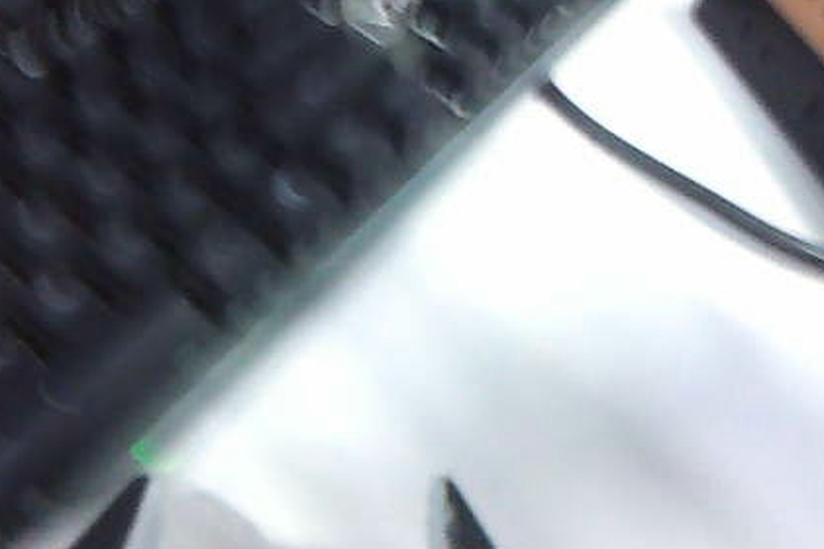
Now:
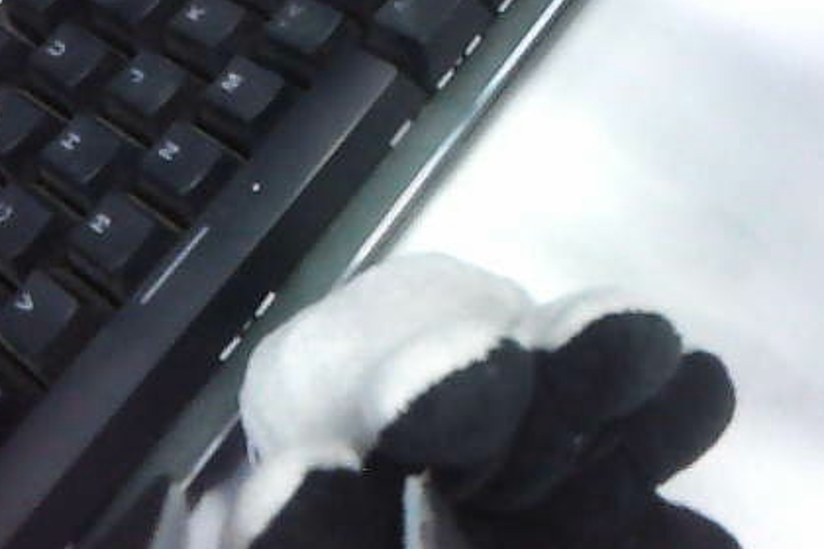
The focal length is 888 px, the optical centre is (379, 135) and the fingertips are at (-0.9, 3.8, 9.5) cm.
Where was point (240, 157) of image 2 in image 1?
[37, 359]
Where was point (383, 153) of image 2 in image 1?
[164, 370]
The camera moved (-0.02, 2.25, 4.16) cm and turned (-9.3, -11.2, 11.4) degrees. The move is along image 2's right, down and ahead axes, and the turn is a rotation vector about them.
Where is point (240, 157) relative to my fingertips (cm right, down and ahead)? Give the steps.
In image 1: (37, 359)
Lens distortion: small
With the camera's turn undone = (37, 359) rotated by (9.3, 11.2, -11.4) degrees = (264, 245)
Disparity in y = 245 − 157 = 88 px
Pixels from centre = 245 − 135 = 110 px
Depth = (focal length × move down − pixels from centre × move ahead) ÷ disparity = (888 × 2.25 − 110 × 4.16) ÷ 88 = (1998 − 457.6) ÷ 88 = 1540.4 ÷ 88 = 17.5 cm
Right of the camera = (x − centre x) × depth ÷ focal length = (240 − 379) × 17.5 ÷ 888 = -2.7 cm
Down from the camera = (y − centre y) × depth ÷ focal length = (157 − 135) × 17.5 ÷ 888 = 0.4 cm
From the fingertips = (right, down, depth) − fingertips = (-2.7, 0.4, 17.5) − (-0.9, 3.8, 9.5) = (-1.8, -3.4, 8.0) cm
Is that point where the fingertips would close? no
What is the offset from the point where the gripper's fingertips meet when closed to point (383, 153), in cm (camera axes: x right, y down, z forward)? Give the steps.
In image 1: (164, 370)
Lens distortion: small
With the camera's turn undone = (164, 370) rotated by (9.3, 11.2, -11.4) degrees = (378, 237)
Disparity in y = 237 − 153 = 84 px
Pixels from centre = 237 − 135 = 102 px
Depth = (focal length × move down − pixels from centre × move ahead) ÷ disparity = (888 × 2.25 − 102 × 4.16) ÷ 84 = (1998 − 424.32) ÷ 84 = 1573.68 ÷ 84 = 18.7 cm
Right of the camera = (x − centre x) × depth ÷ focal length = (383 − 379) × 18.7 ÷ 888 = 0.1 cm
Down from the camera = (y − centre y) × depth ÷ focal length = (153 − 135) × 18.7 ÷ 888 = 0.4 cm
From the fingertips = (right, down, depth) − fingertips = (0.1, 0.4, 18.7) − (-0.9, 3.8, 9.5) = (1.0, -3.4, 9.2) cm
Is that point where the fingertips would close? no
